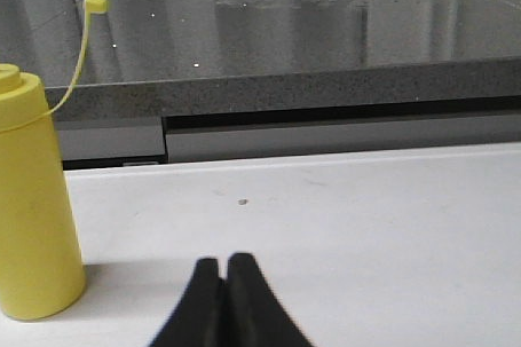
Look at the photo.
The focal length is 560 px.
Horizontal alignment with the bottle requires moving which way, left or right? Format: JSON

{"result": "left"}

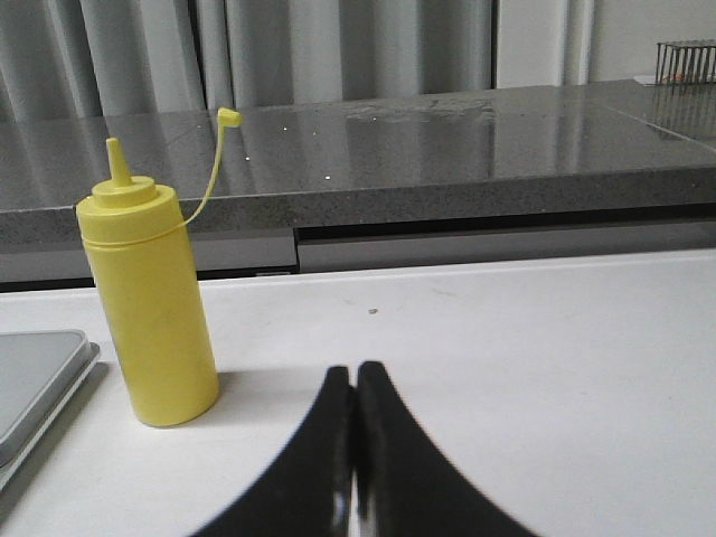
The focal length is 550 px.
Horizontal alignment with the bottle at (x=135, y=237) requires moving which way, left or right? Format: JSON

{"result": "left"}

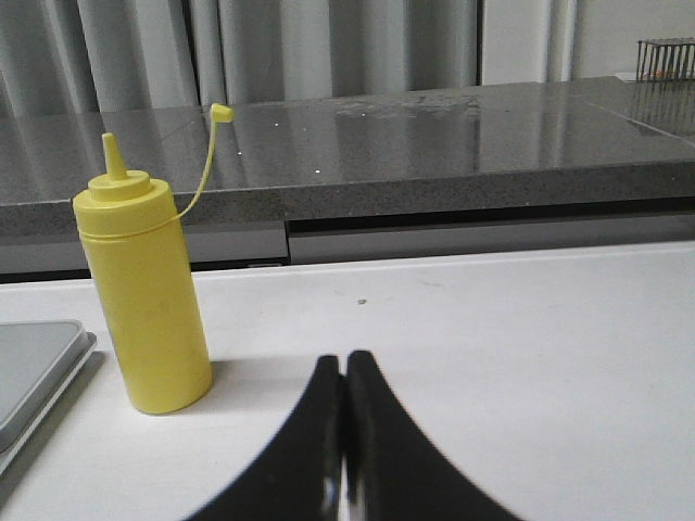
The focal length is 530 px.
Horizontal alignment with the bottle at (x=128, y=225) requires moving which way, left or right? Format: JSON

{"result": "left"}

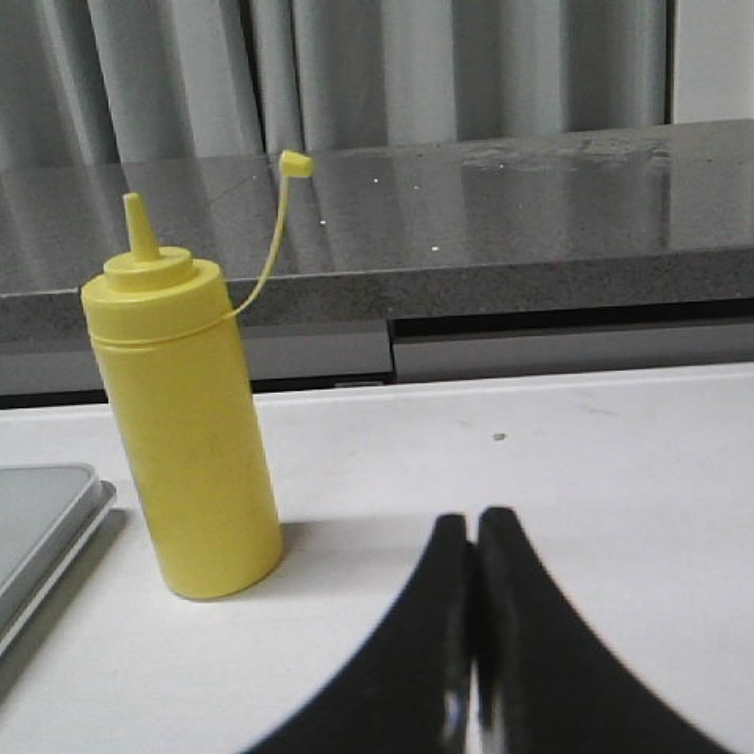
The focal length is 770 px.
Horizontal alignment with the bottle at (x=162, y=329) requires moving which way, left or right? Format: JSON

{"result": "left"}

